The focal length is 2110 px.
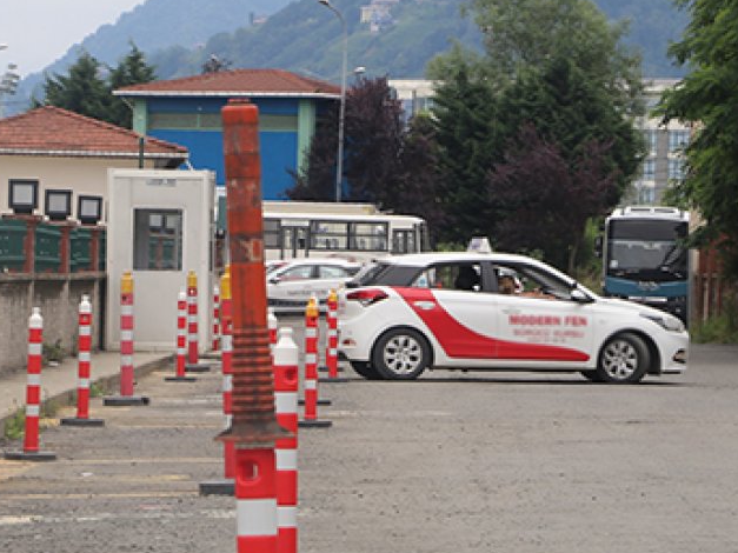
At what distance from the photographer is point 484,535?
10.9 meters

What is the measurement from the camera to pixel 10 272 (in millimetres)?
25917

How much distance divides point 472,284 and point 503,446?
31.0 feet

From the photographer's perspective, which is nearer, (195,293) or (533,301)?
(533,301)

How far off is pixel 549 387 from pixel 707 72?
560 inches

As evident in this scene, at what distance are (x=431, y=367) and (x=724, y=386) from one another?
11.8 feet

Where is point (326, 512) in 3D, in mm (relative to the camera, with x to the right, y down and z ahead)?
(-240, 1340, 12003)

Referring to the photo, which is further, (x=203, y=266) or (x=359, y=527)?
(x=203, y=266)

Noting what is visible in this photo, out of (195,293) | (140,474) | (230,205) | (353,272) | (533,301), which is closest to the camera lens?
(230,205)

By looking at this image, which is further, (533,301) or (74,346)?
(74,346)

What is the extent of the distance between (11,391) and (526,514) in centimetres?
1084

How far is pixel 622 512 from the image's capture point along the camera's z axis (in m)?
12.0

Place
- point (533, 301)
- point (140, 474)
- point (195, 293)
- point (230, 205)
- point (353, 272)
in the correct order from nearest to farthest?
point (230, 205) → point (140, 474) → point (533, 301) → point (195, 293) → point (353, 272)

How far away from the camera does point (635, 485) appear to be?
44.0ft

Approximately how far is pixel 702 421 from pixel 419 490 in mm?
6325

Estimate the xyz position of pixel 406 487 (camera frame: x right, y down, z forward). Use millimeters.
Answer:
(237, 1332, 13312)

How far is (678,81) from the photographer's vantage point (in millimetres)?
38606

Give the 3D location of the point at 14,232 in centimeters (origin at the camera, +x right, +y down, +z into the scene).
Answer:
(-441, -55, 2642)

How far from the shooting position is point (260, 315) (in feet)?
17.2

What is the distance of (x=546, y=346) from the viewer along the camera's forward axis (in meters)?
25.1

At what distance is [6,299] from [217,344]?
36.4 feet

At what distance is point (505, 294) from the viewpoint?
25.3 m

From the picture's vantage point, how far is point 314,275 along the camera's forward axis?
2147 inches
